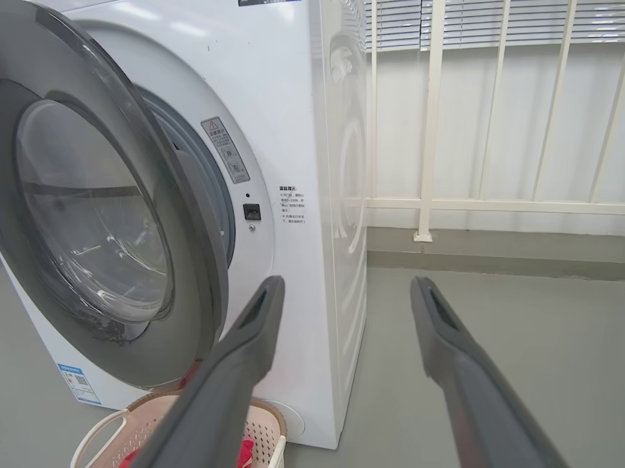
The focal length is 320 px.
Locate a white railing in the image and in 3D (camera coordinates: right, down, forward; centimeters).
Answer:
(506,204), at (74.7, -11.6, 119.3)

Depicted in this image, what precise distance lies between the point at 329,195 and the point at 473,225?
116.2cm

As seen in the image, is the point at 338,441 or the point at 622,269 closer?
the point at 338,441

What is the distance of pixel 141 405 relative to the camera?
22.06 inches

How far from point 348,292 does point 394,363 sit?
30.9cm

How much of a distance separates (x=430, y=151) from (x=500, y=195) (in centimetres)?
36.2

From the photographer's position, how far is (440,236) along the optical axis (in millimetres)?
1359

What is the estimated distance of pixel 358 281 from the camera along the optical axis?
0.746m

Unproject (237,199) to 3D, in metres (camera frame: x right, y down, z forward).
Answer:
(-0.100, -0.046, 0.442)

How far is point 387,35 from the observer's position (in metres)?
1.219

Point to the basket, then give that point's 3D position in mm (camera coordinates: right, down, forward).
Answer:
[270, 426], at (-72, 323, 519)

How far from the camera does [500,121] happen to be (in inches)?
46.23

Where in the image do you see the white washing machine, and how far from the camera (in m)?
[311,130], 0.365 m

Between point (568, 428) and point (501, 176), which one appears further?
point (501, 176)

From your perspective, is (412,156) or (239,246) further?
(412,156)

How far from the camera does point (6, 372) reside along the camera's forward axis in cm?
88.0

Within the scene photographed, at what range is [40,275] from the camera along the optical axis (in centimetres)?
53.2

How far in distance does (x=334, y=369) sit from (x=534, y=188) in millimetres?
1121

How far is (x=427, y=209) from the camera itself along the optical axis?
1274 millimetres

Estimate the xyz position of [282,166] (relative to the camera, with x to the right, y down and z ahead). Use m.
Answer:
(-0.036, -0.078, 0.387)

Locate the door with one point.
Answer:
(118, 194)
